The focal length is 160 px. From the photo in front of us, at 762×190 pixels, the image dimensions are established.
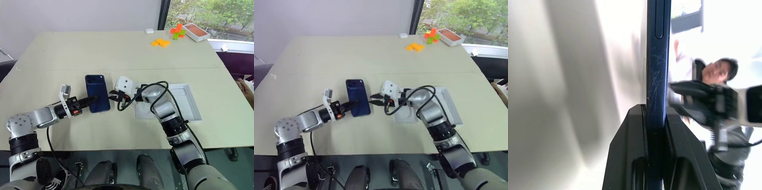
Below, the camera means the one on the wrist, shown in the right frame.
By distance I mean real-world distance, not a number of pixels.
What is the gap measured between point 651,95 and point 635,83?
0.17 meters

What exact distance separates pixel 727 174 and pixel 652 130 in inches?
11.76

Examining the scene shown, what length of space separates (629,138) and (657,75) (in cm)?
3.0

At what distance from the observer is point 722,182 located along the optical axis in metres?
0.29

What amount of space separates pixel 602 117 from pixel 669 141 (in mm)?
100

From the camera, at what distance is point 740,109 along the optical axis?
0.649 ft

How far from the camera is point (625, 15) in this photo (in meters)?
0.25

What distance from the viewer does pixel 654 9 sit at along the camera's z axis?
0.07 meters

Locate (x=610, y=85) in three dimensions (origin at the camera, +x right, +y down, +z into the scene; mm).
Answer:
(-28, -12, 178)

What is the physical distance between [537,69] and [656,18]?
0.268ft

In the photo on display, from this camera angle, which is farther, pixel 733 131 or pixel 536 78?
pixel 733 131

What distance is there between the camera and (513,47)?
0.295ft

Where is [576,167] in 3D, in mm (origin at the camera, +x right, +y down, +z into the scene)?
(-43, 53, 113)

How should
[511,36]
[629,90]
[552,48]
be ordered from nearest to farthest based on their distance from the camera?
[511,36]
[552,48]
[629,90]

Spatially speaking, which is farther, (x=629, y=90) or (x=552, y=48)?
(x=629, y=90)

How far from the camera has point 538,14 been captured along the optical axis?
0.11 meters

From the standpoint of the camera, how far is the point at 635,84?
0.797 ft

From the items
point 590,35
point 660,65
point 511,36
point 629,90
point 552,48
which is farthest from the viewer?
point 629,90

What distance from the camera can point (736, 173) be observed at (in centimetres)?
28.6

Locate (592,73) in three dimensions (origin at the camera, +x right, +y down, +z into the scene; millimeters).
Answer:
(-42, -21, 152)

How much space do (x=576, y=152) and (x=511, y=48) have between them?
0.08 m

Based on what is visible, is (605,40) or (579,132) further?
(605,40)

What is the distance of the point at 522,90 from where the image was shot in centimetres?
9.0
